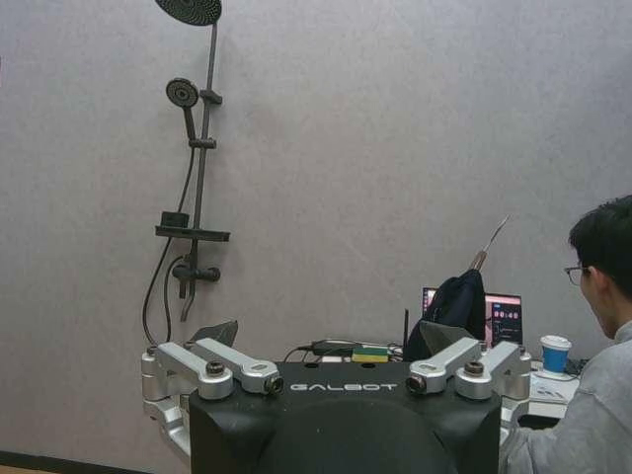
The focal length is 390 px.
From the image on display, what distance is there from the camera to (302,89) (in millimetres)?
1585

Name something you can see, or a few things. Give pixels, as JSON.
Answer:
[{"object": "metal hook", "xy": [496, 230]}]

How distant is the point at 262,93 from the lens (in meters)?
1.603

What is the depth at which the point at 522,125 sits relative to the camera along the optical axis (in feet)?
4.916

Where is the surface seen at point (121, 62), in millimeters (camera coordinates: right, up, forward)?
(-823, 767, 1664)

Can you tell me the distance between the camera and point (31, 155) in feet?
5.620

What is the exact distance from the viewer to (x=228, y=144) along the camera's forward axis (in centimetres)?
162.0

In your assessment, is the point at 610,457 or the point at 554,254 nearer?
the point at 610,457

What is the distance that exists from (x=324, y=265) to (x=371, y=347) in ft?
1.299

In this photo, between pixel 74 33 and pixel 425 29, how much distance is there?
1502 millimetres

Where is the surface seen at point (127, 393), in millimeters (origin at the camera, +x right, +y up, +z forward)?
(-803, -674, 1676)

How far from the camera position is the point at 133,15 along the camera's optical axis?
65.17 inches

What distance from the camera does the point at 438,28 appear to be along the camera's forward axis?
60.07 inches

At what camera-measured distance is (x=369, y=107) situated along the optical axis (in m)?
1.558

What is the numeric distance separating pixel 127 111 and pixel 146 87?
131mm

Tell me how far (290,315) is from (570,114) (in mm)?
1351

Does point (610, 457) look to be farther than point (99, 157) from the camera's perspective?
No
